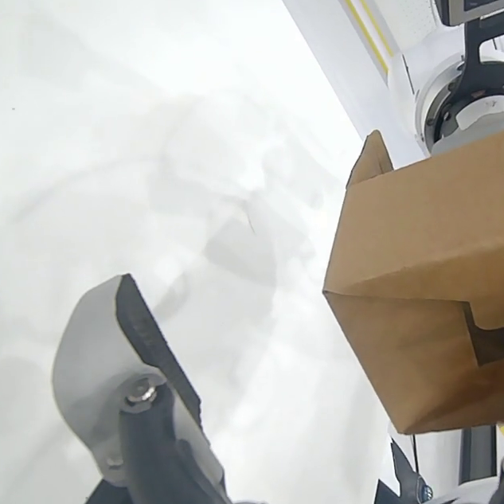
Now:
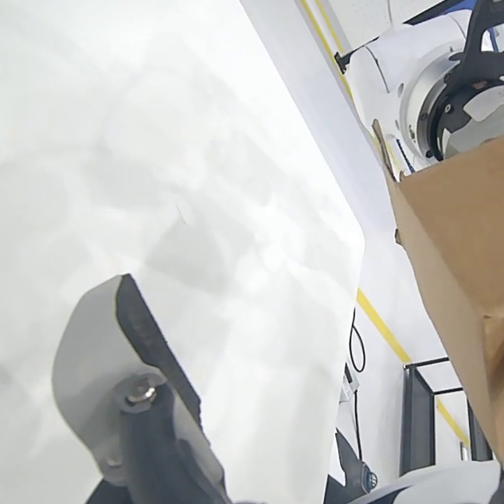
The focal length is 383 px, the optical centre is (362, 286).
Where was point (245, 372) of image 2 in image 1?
[293, 363]
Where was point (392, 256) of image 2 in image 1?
hidden
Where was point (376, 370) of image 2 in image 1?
hidden
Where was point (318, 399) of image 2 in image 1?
[370, 401]
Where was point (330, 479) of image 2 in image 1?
[382, 486]
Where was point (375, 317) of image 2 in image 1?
hidden
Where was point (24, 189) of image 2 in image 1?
[110, 194]
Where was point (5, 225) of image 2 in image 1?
[94, 222]
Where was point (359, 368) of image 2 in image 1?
hidden
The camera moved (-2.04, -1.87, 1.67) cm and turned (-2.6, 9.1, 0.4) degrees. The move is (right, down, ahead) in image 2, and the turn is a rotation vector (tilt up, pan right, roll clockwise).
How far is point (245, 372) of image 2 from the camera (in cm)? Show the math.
Same point in image 1: (293, 363)
Lens distortion: small
Without the rotation = (293, 363) rotated by (2.6, -9.1, -0.4) degrees = (229, 349)
Parallax in y = 349 - 372 = -23 px
Pixels from centre = 349 - 286 = 63 px
Depth = (focal length × move down - pixels from centre × move ahead) / parallax = (383 × (-1.87) - 63 × 1.67) / (-23) = (-716.21 - 105.21) / (-23) = -821.42 / (-23) = 35.7 cm
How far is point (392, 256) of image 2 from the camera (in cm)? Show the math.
Same point in image 1: hidden, so can't triangulate
Depth ≈ 273.9 cm
